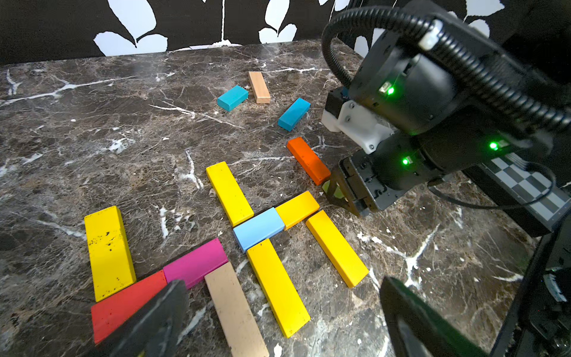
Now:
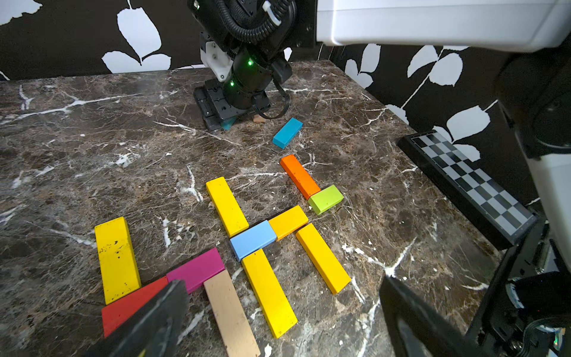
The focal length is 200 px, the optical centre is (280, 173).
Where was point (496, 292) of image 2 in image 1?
[533, 283]
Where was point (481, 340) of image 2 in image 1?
[518, 337]
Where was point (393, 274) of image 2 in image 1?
[415, 265]
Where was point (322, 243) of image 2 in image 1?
[335, 232]
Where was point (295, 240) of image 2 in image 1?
[305, 229]
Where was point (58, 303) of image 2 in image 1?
[45, 300]
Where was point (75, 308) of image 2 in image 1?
[64, 305]
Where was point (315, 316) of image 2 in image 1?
[330, 312]
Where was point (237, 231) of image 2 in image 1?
[241, 219]
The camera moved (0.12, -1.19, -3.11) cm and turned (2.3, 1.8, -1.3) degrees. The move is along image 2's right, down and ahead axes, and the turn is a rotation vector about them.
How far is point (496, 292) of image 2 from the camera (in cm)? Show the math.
Same point in image 1: (533, 283)
Lens distortion: small, but non-square pixels can throw off triangulation
Estimated depth ~ 32.8 cm
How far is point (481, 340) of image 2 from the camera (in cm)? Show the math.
Same point in image 1: (518, 337)
Lens distortion: small, but non-square pixels can throw off triangulation
Estimated depth ~ 28.6 cm
